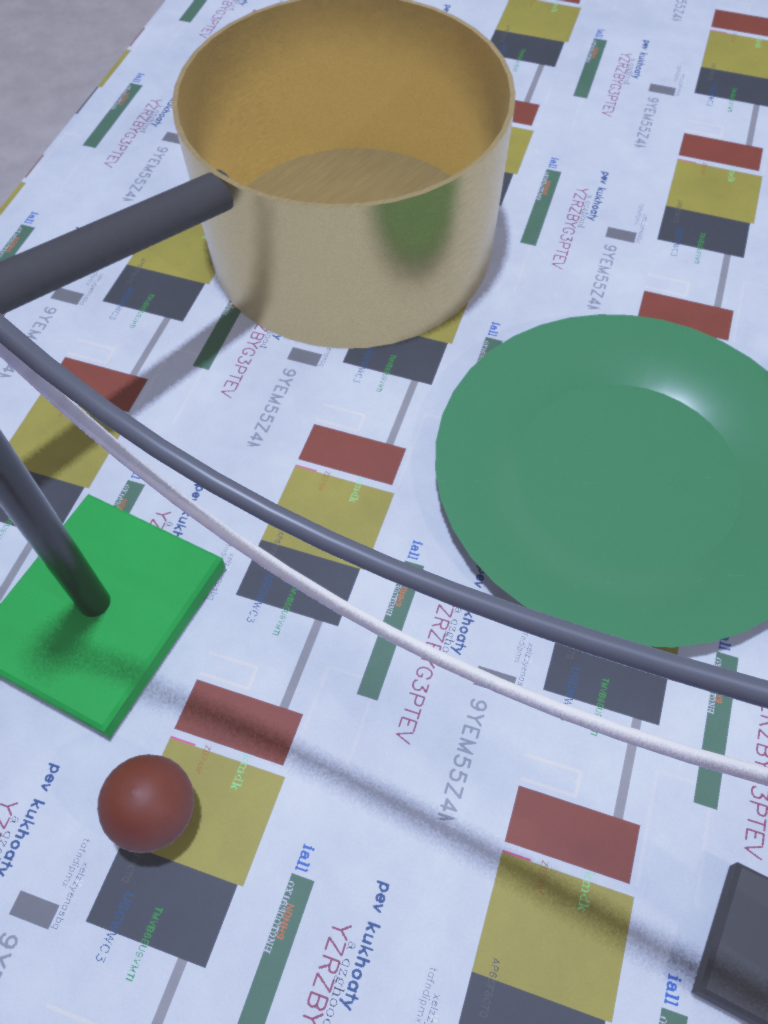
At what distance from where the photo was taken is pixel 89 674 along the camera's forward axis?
0.442 metres

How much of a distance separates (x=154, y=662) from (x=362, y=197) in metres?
0.366

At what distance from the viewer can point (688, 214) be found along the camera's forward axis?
0.625 meters

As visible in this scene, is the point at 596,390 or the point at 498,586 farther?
the point at 596,390

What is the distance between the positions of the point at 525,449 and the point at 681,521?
9.7cm

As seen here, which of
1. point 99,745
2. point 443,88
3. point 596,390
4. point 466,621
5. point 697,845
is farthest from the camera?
point 443,88

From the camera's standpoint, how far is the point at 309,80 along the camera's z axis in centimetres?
61.0

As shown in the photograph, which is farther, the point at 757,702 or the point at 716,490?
the point at 716,490

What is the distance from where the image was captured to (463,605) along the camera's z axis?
0.239m

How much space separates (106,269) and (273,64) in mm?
177

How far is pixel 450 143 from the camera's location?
622 millimetres

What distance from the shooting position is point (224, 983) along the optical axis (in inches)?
15.19

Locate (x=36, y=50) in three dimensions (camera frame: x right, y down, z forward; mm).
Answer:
(-895, -1188, 2279)

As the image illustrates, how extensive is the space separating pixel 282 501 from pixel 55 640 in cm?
14.3

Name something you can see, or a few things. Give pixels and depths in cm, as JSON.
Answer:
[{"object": "plate", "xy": [615, 477], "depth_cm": 51.0}]

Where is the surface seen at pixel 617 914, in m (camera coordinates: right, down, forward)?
(0.105, 0.181, 0.398)

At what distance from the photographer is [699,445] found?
0.521m

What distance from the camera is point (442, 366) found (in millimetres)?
559
